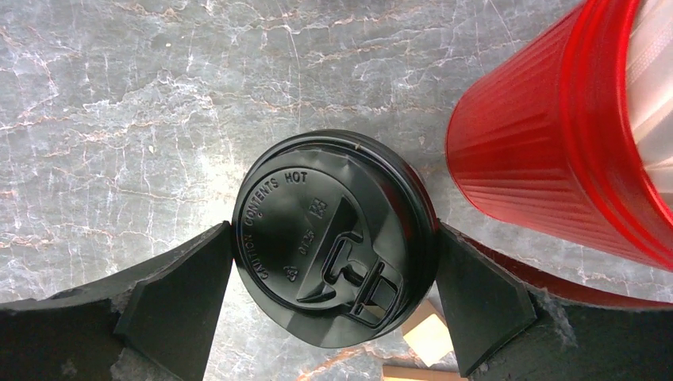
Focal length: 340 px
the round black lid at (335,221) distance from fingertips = 2.3 centimeters.
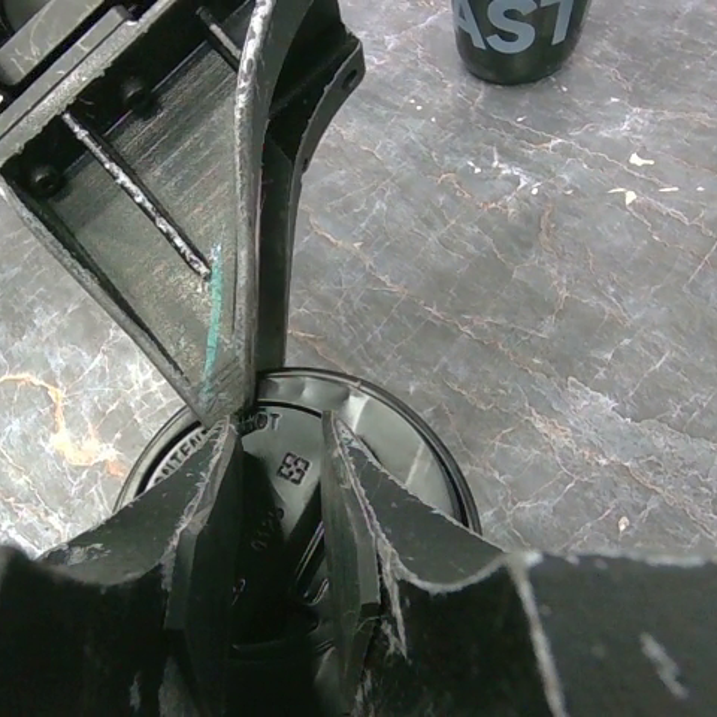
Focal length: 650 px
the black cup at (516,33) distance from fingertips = 28.0 centimeters.
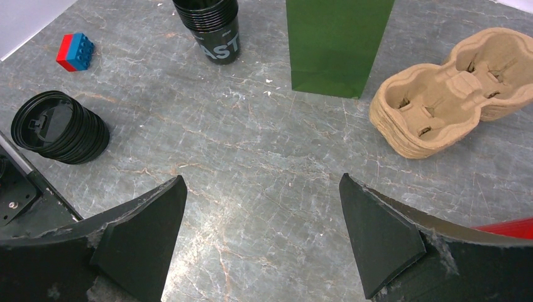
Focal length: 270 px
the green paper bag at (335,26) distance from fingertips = 23.9 centimeters.
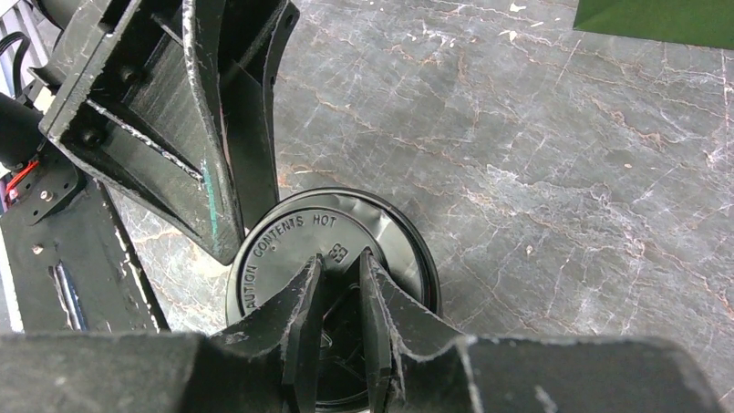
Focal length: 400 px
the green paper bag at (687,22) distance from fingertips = 25.3 centimeters.
